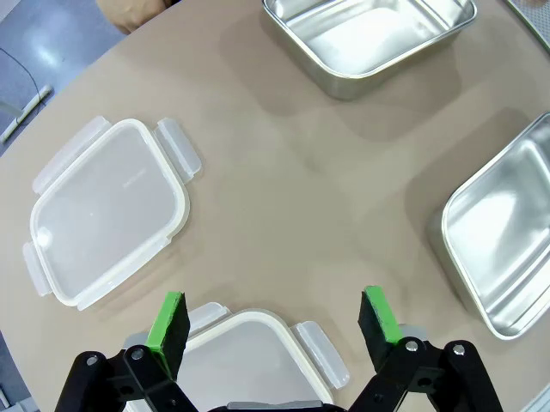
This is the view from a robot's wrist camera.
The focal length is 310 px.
How far off is pixel (243, 39) from pixel (113, 83), in cm?
14.9 centimeters.
How far is pixel (97, 192) located from pixel (266, 184), in cm?
16.7 centimeters.
Pixel (408, 265) from pixel (268, 188), distance, in cm?
13.3 centimeters.
